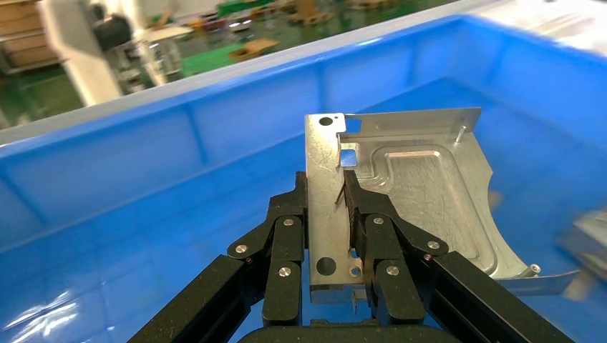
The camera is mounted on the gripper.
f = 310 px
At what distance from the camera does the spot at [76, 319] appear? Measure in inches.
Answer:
7.3 inches.
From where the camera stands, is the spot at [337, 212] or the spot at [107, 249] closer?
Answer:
The spot at [337, 212].
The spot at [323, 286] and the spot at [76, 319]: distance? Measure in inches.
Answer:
6.2 inches.
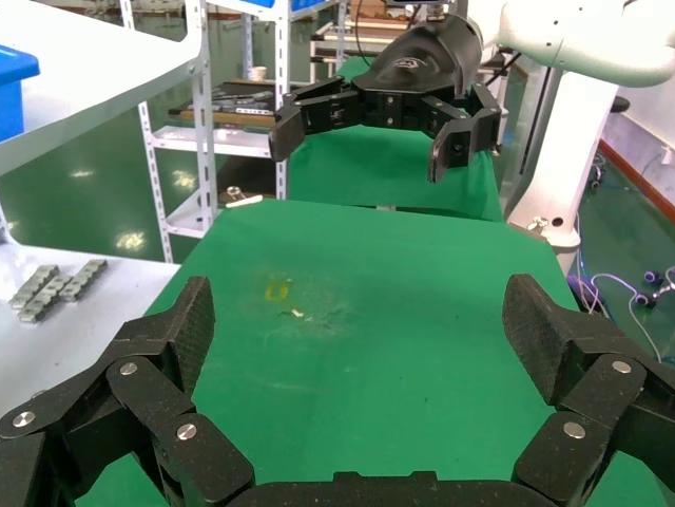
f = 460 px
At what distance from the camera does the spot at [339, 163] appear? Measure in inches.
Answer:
55.3 inches.
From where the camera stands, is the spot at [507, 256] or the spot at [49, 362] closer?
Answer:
The spot at [49, 362].
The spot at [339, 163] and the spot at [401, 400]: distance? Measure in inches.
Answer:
39.5 inches.
